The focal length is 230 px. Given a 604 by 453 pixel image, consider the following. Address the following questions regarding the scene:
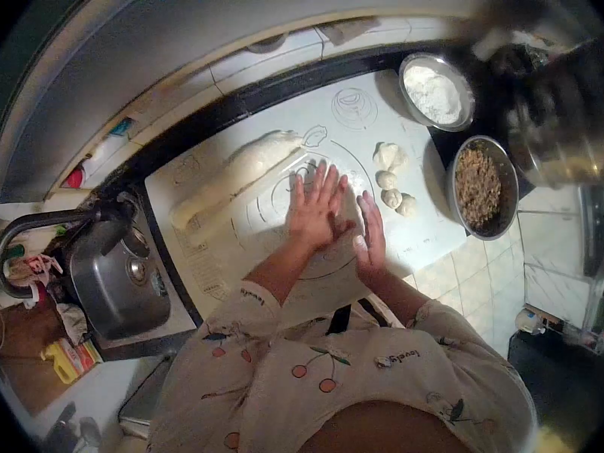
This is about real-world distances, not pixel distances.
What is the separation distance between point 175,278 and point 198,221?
15.4 centimetres

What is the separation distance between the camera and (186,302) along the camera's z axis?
476mm

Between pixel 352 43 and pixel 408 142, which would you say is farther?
pixel 408 142

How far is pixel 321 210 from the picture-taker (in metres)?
0.420

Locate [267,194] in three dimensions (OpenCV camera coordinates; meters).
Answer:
(-0.069, -0.063, 0.455)

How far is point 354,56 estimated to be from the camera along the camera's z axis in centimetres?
36.3

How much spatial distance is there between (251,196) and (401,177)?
0.309m

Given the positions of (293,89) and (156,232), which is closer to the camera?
(293,89)

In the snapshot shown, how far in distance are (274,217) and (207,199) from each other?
0.476 ft

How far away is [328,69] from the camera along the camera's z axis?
0.388m

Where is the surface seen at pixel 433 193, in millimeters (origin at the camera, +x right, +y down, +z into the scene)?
(289, -72, 447)

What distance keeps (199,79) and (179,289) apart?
1.466 feet

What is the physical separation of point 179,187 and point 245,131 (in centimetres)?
18.5

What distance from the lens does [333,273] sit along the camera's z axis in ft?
1.549

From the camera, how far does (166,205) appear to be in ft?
1.487

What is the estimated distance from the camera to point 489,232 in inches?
15.62

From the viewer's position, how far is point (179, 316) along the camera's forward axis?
0.477 metres

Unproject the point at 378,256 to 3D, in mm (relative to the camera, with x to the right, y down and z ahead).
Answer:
(121, 48, 352)

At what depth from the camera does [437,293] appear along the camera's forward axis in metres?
1.283

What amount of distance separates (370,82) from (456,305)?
1501mm

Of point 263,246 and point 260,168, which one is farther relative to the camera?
point 263,246
